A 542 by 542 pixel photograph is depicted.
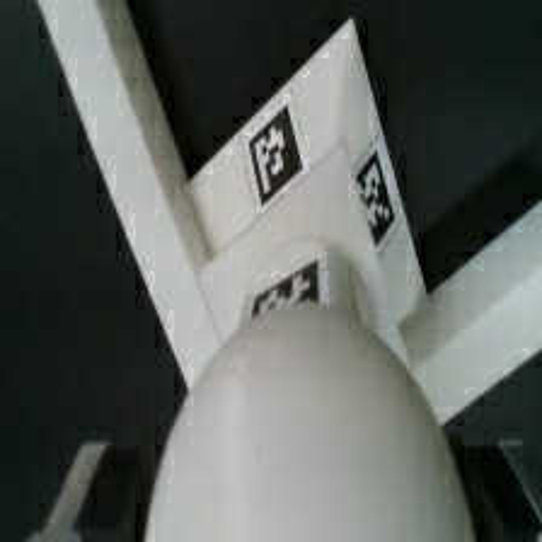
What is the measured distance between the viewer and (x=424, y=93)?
6.88 inches

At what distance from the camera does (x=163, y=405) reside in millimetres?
214

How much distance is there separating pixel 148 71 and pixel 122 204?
4.0 centimetres

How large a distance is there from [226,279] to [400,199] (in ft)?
0.293

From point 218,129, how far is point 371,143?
0.072 meters

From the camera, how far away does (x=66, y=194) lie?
7.72 inches

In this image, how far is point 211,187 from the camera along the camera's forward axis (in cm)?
17.8

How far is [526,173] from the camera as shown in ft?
0.584

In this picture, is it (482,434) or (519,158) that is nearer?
(519,158)

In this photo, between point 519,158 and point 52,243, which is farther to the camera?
point 52,243

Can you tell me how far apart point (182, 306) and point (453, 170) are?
5.11 inches

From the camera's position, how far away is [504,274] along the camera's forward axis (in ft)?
0.550

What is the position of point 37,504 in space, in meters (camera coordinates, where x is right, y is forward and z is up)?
(-0.144, 0.232, -0.081)

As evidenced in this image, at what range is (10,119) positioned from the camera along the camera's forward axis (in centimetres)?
19.1

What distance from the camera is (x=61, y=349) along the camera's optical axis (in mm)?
212

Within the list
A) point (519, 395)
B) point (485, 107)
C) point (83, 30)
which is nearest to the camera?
point (83, 30)

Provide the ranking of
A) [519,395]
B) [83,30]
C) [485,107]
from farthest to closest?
[519,395], [485,107], [83,30]

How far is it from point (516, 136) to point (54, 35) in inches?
7.86

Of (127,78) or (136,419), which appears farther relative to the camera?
(136,419)

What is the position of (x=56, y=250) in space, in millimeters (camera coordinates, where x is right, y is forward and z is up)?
(-115, 202, 5)

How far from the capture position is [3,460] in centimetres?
22.9

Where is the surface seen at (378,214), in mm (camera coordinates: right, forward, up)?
(46, 169, 13)

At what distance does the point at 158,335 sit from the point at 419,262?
13.7cm
